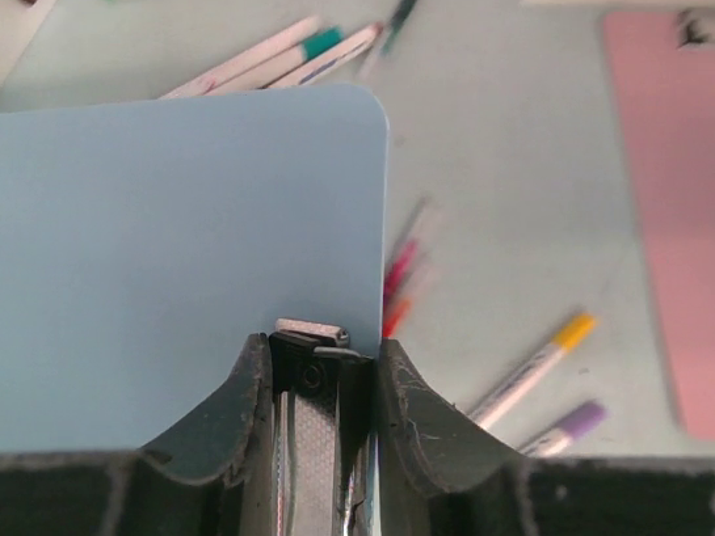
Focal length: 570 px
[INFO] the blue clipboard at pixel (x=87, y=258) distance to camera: 0.17 m
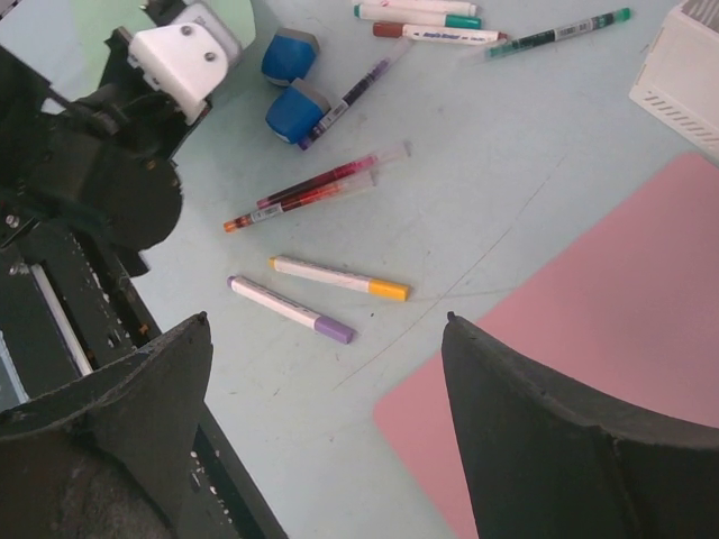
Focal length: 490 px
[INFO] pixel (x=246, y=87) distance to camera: 0.49 m
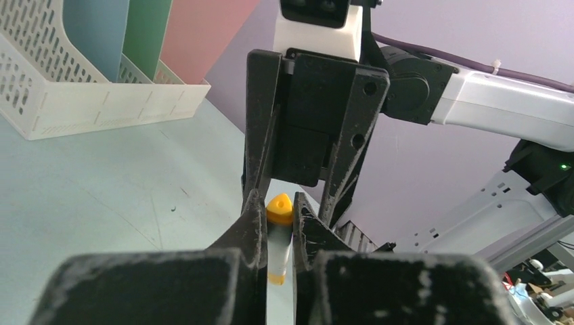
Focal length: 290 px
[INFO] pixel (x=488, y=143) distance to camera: 0.63 m
